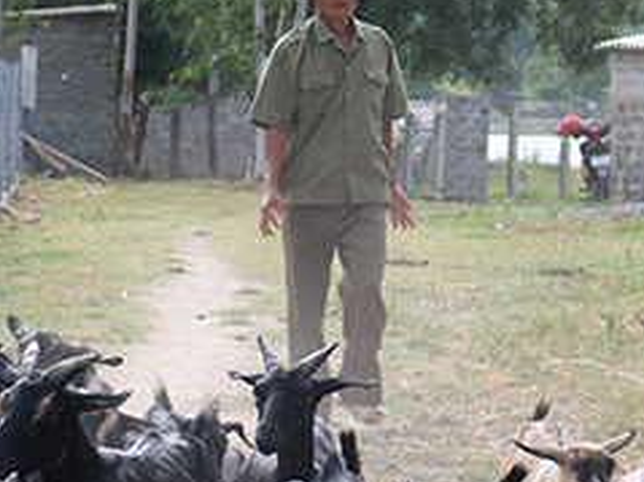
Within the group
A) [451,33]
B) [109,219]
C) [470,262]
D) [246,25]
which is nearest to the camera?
[470,262]

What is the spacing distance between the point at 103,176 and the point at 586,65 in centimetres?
1125

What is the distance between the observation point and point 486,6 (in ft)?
119

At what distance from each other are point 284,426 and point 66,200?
19.4 meters

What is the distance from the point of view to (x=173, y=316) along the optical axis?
1348 centimetres

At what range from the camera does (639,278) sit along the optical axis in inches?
651

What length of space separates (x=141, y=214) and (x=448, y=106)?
10850mm

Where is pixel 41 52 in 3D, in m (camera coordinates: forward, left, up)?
(33.73, 5.21, 3.49)

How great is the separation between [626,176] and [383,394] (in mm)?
17972

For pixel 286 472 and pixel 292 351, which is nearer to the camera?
pixel 286 472

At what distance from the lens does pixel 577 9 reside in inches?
1459

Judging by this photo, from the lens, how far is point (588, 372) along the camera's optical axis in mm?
11412

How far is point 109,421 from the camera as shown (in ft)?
23.3

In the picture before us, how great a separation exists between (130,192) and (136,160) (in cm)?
581

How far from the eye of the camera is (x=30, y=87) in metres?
30.9

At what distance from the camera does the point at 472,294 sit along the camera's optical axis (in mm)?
15614

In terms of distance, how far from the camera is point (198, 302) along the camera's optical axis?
14334 mm

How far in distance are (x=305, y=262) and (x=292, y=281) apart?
0.12m

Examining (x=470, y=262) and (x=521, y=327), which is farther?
(x=470, y=262)

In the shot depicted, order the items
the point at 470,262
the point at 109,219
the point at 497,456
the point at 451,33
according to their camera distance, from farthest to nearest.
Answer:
1. the point at 451,33
2. the point at 109,219
3. the point at 470,262
4. the point at 497,456

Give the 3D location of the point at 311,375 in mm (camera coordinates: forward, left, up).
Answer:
(6685, 40, -503)

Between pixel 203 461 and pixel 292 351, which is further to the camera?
pixel 292 351

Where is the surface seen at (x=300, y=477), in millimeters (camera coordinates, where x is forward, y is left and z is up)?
(6616, 80, -878)
